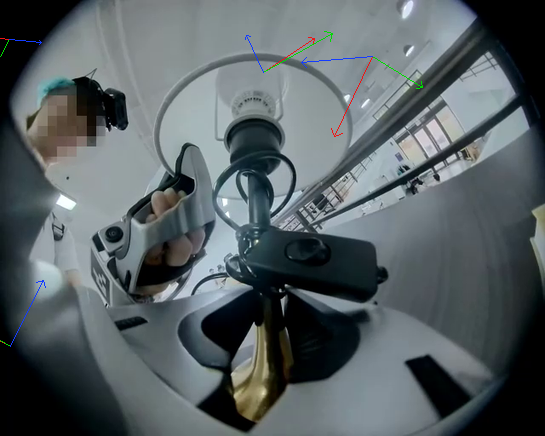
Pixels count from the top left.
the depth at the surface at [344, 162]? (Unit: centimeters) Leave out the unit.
53

